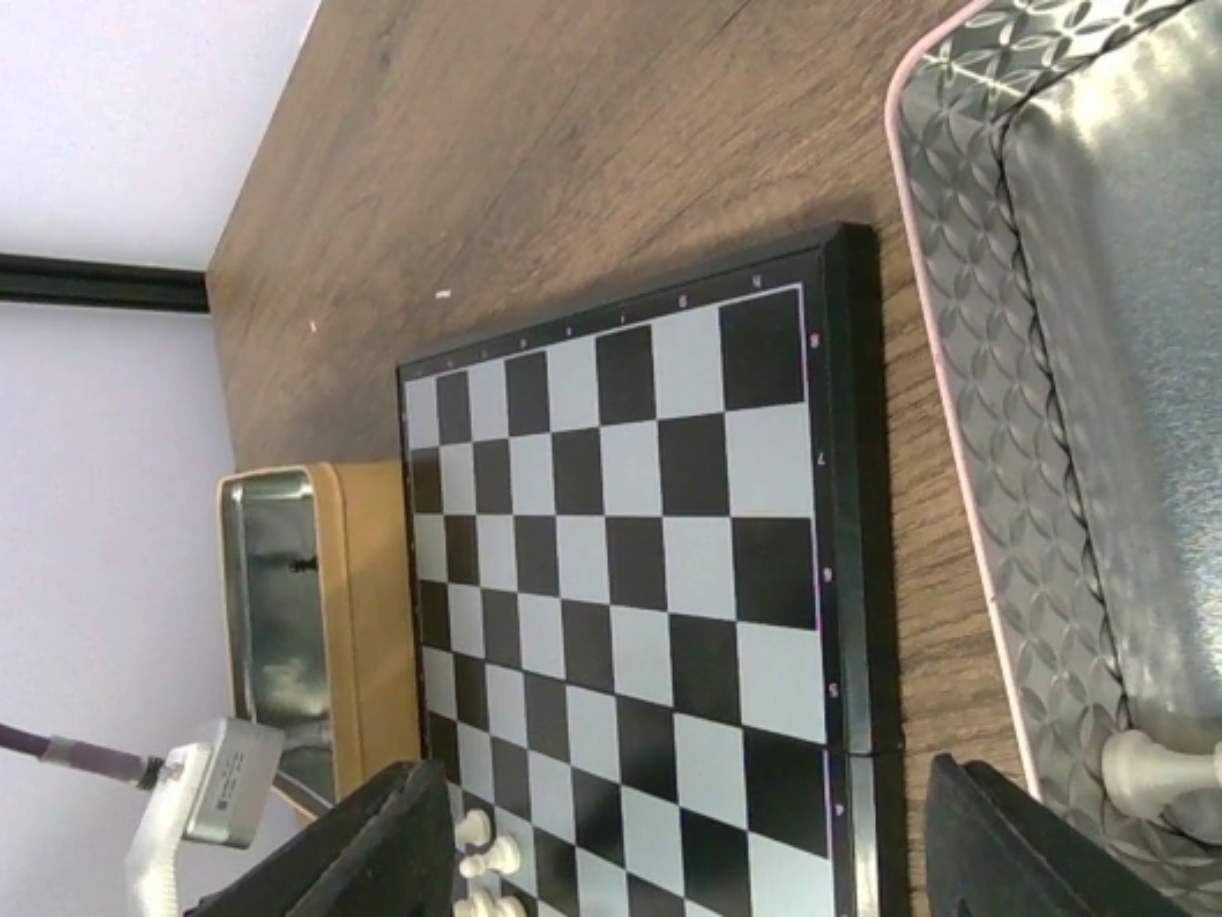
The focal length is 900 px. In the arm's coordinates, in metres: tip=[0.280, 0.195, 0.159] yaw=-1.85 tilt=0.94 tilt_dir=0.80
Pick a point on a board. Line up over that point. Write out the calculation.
Board: at (647, 467)
Spot straight below the gripper: (1213, 638)
Error right in the image: about -0.168 m
Error up in the image: about 0.032 m
Image right, in the arm's axes = (cos(yaw), sin(yaw)) = (cos(-1.85), sin(-1.85)) = (-0.276, -0.961)
Image up, in the arm's axes = (-sin(yaw), cos(yaw)) = (0.961, -0.276)
Move = error right * image right + error up * image up = -0.168 * (-0.276, -0.961) + 0.032 * (0.961, -0.276) = (0.077, 0.153) m
Goal = tip + move = (0.280, 0.195) + (0.077, 0.153) = (0.357, 0.348) m
Distance to move = sqrt(0.077^2 + 0.153^2) = 0.171 m
Lined up before moving (within 0.02 m)? 0.171 >= 0.02, so no
